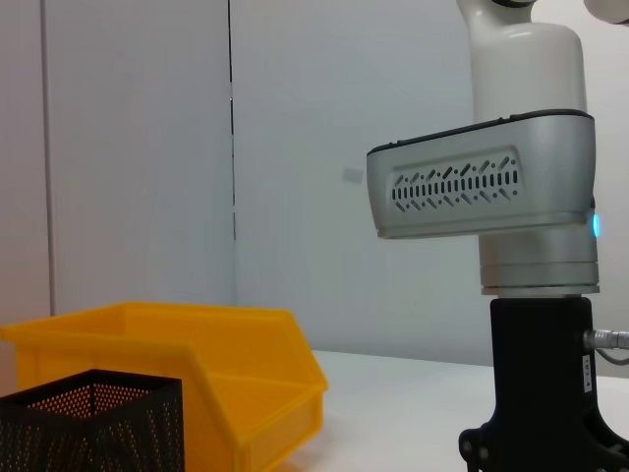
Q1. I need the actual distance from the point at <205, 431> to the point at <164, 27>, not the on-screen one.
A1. 558 mm

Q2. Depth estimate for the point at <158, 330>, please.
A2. 559 mm

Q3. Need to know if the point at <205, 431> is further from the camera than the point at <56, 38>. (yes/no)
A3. no

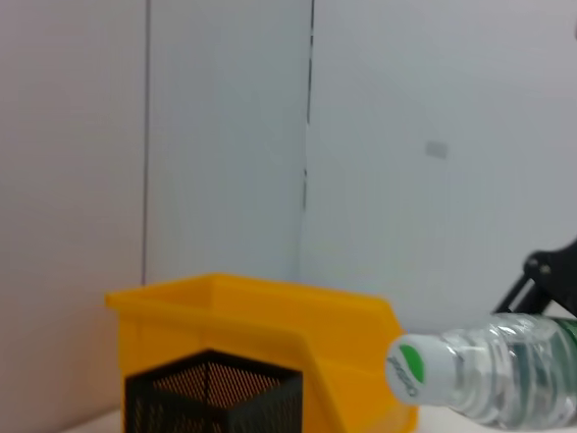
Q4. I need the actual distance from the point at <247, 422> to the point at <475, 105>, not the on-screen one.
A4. 644 mm

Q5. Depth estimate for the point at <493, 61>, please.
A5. 823 mm

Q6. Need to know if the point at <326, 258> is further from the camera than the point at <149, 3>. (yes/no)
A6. yes

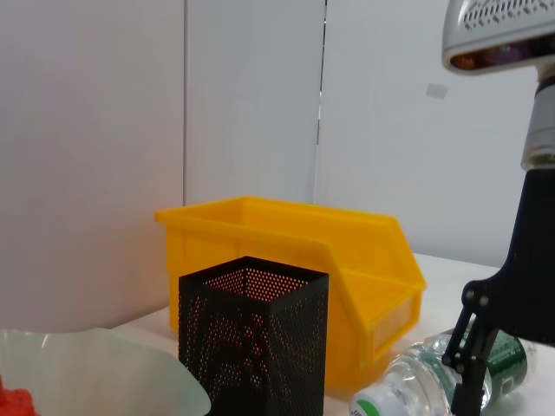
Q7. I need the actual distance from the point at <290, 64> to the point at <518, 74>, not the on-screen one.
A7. 330 mm

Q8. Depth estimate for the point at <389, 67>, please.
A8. 858 mm

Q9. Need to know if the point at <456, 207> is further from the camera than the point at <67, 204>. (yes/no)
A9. yes

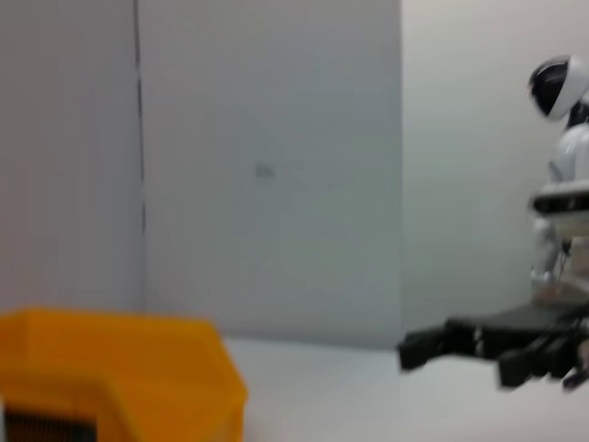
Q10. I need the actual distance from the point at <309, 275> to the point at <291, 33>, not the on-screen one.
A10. 350 mm

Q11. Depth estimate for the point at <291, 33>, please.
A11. 807 mm

